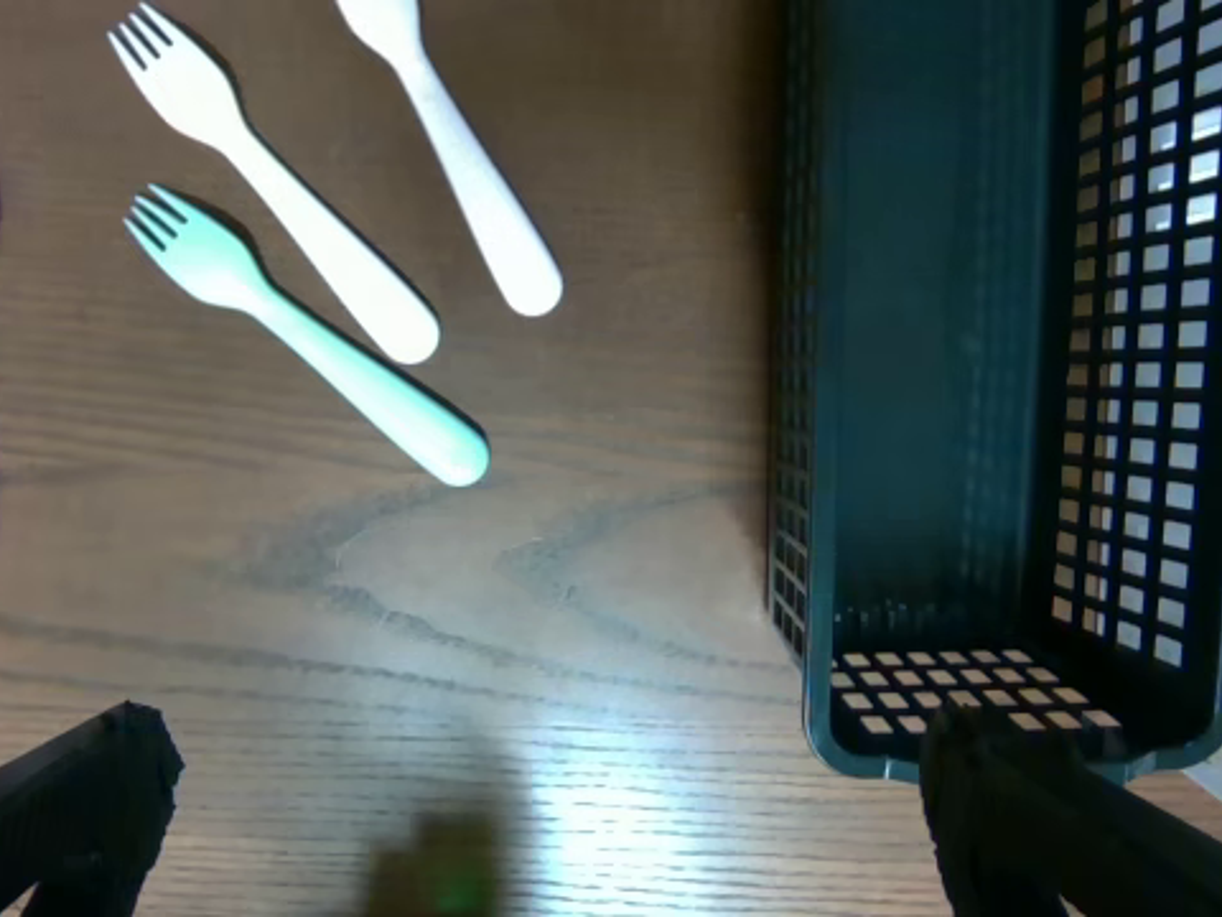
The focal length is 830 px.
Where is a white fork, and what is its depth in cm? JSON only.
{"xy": [184, 85], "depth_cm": 29.0}
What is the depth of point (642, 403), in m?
0.31
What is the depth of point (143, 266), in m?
0.30
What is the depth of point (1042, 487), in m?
0.31
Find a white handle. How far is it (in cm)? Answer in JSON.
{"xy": [370, 289], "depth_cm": 30.1}
